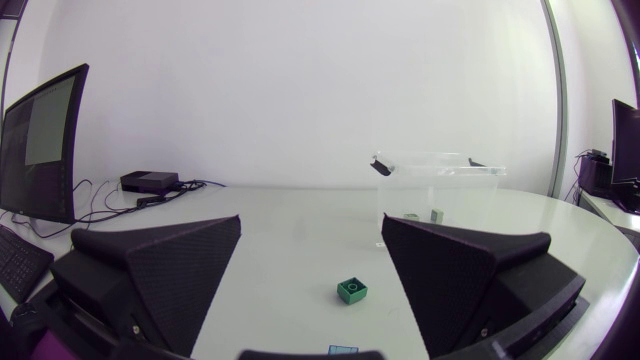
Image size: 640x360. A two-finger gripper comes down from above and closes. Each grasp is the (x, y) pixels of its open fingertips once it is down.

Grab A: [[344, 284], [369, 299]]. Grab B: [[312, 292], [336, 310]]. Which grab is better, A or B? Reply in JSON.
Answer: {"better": "A", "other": "misses"}

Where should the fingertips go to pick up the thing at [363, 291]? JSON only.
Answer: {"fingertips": [[334, 282], [368, 309]]}

